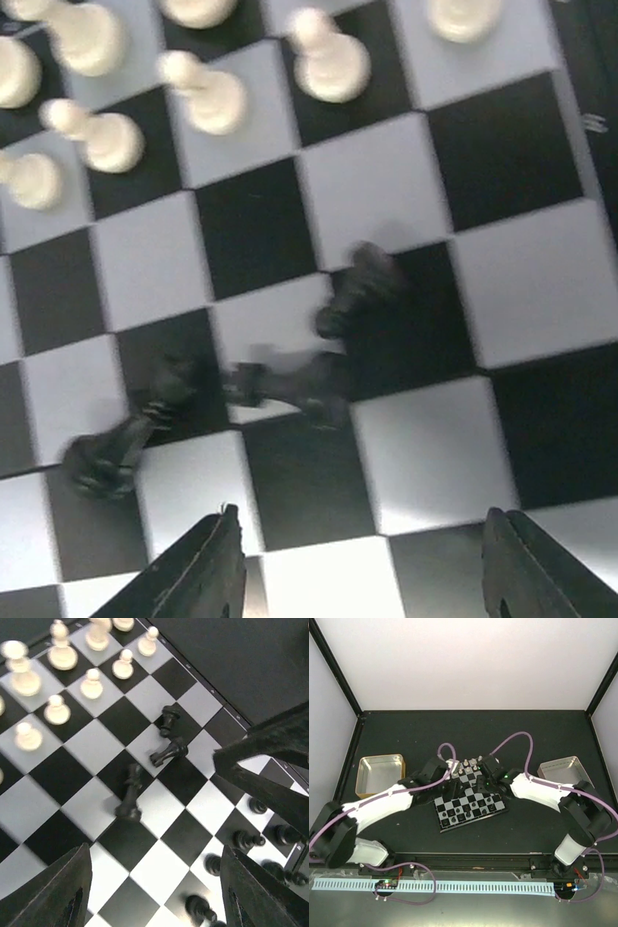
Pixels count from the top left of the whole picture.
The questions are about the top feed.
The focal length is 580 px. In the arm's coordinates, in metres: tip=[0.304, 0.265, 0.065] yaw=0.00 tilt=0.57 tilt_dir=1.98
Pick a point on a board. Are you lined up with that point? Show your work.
Board: pixel (543, 283)
Spot straight below the gripper: (403, 496)
Offset right in the image ≈ 0.031 m
Offset up in the image ≈ 0.048 m
Image right, in the arm's axes = (cos(yaw), sin(yaw)) = (cos(0.00), sin(0.00)) = (1.000, 0.000)
Image up, in the arm's axes = (-sin(yaw), cos(yaw)) = (0.000, 1.000)
Move = offset right · image right + offset up · image up = 0.031 · (1.000, 0.000) + 0.048 · (0.000, 1.000) = (0.031, 0.048) m
Goal = tip + move = (0.304, 0.265) + (0.031, 0.048) = (0.335, 0.313) m
Distance to move = √(0.031² + 0.048²) = 0.057 m
Lined up (within 0.02 m)? 0.057 ≥ 0.02, so no
